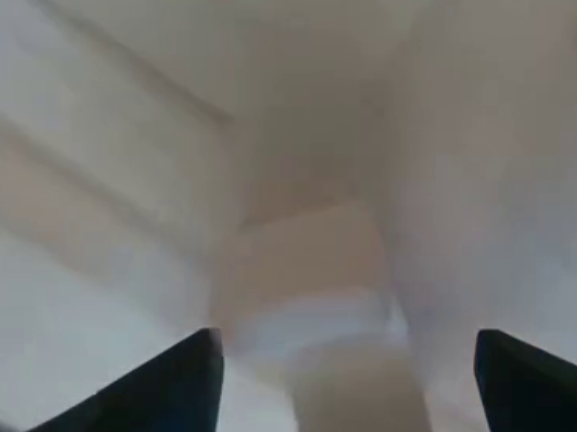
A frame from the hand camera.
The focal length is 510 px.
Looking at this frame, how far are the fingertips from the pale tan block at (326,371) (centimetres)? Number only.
1.3
